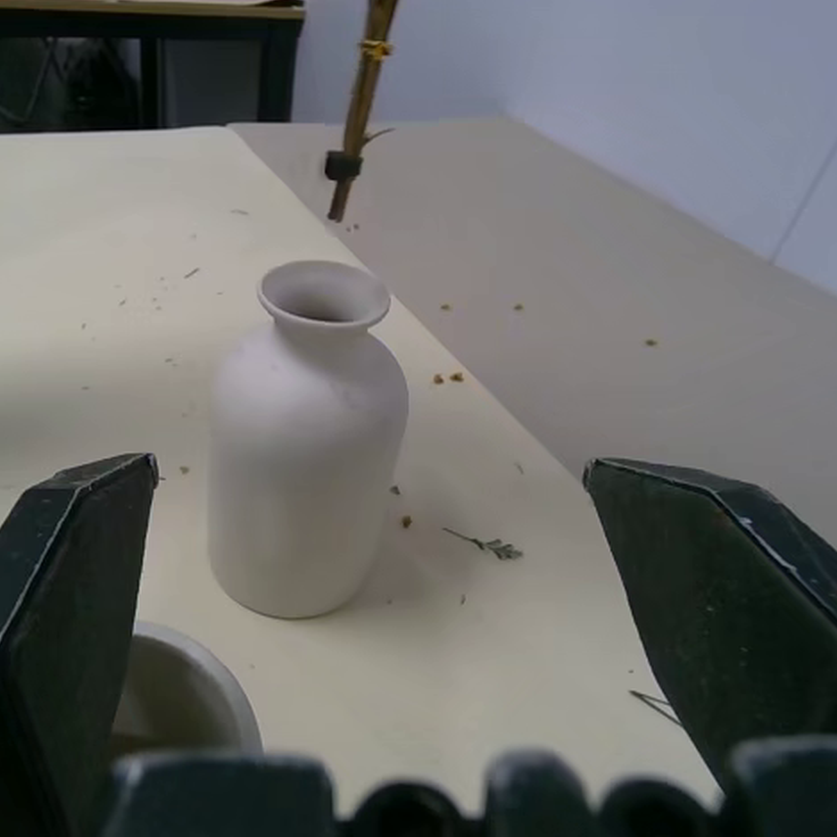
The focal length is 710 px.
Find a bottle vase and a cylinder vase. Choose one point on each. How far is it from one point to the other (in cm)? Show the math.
Bottle vase: at (304, 450), depth: about 24.5 cm
Cylinder vase: at (182, 686), depth: about 15.0 cm
Offset across the image: about 5.1 cm
Depth offset = 24.5 - 15.0 = 9.5 cm
Distance = sqrt(offset across the image^2 + depth offset^2) = sqrt(5.1^2 + 9.5^2) = 10.8 cm
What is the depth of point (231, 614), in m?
0.294
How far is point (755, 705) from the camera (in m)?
0.068
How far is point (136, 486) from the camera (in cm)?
9.4
